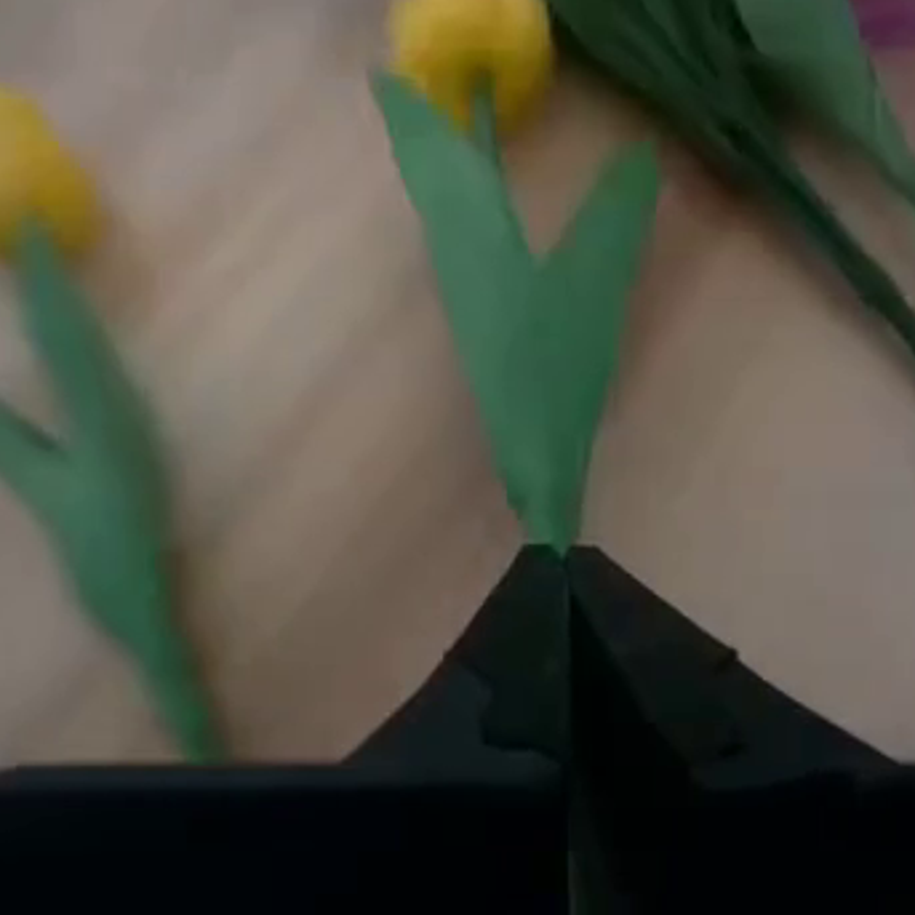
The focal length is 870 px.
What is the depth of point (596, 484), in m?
0.160
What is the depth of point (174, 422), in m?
0.180
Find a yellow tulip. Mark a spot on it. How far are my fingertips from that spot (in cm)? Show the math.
Where the fingertips would meet: pixel (571, 593), depth: about 11.0 cm
Yellow tulip: pixel (470, 22), depth: about 18.1 cm
Forward = object depth - fingertip depth = 18.1 - 11.0 = 7.1 cm
Right of the fingertips: about -1.4 cm
Down from the fingertips: about -10.7 cm
Distance = sqrt(forward^2 + right^2 + down^2) = sqrt(7.1^2 + (-1.4)^2 + (-10.7)^2) = 12.9 cm
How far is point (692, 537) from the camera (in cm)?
15.2
